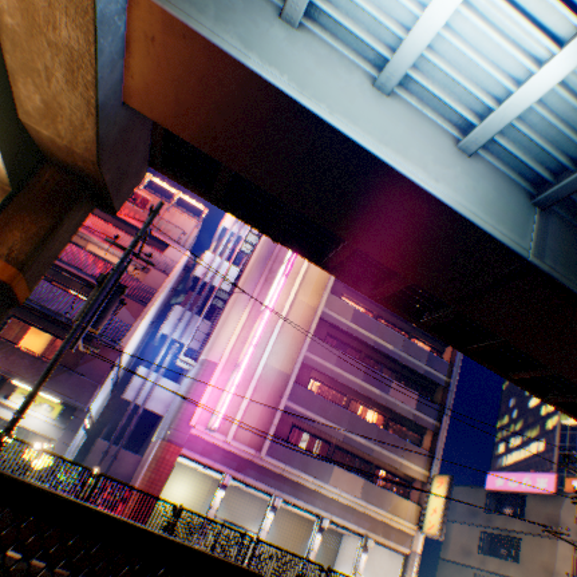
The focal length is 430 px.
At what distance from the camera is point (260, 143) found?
7382mm

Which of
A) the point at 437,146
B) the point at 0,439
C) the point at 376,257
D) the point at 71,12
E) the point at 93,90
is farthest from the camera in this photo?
the point at 0,439

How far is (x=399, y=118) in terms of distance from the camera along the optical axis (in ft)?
23.6

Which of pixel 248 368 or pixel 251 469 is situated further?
pixel 248 368

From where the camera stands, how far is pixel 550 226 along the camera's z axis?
25.6 feet

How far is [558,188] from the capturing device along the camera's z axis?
290 inches

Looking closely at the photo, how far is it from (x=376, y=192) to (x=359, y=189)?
299 mm

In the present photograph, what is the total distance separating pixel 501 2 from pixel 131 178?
8092 mm

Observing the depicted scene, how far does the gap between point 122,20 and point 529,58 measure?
5.72 meters

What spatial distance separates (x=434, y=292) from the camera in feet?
29.1

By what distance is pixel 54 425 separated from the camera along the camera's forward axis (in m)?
18.9

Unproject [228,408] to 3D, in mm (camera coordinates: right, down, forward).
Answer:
(-3134, 6354, 21989)

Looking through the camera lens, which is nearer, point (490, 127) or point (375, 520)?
point (490, 127)

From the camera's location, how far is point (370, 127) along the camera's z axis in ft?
22.5

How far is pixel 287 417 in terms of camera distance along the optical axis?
24.2 meters

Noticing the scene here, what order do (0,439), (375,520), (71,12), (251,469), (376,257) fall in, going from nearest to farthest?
(71,12), (376,257), (0,439), (251,469), (375,520)

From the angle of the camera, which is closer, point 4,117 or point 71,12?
point 71,12

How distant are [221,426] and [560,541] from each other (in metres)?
23.0

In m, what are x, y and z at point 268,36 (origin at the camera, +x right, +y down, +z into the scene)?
(-0.29, -3.69, 6.68)

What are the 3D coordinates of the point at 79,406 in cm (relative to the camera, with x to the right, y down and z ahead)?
(-925, 528, 1877)

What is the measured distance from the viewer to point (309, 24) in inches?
279

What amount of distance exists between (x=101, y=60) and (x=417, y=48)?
447cm

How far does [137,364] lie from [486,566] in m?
30.8
